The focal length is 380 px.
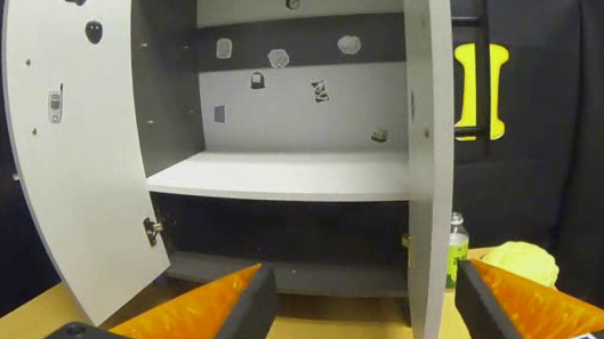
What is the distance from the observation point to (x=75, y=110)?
0.495 metres

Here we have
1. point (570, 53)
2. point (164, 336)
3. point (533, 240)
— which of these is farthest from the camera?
point (533, 240)

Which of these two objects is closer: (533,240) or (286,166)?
(286,166)

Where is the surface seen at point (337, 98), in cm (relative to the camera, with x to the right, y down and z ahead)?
(7.8, -17.8, 79.5)

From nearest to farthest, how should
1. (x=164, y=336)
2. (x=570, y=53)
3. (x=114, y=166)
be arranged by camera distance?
(x=164, y=336) < (x=114, y=166) < (x=570, y=53)

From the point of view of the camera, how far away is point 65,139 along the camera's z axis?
1.578 ft

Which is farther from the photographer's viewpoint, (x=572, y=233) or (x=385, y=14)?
(x=572, y=233)

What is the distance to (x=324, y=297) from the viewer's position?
76.7 cm

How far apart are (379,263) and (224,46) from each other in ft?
2.107

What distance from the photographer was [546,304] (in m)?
0.097

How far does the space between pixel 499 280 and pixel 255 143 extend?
787 millimetres

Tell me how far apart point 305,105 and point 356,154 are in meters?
0.175

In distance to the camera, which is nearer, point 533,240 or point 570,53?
point 570,53

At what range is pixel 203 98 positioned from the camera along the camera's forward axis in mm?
866

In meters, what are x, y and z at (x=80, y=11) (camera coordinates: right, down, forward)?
(-0.374, -0.258, 0.461)

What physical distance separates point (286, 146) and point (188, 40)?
370 millimetres

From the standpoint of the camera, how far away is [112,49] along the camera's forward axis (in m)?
0.547

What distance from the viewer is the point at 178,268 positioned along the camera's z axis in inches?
27.87

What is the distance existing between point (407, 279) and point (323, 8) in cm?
65.4

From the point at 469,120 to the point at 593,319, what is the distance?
89.1 centimetres

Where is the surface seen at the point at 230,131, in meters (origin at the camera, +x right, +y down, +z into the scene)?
(-0.177, -0.099, 0.882)

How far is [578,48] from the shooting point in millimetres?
744

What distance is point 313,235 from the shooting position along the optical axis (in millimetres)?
827
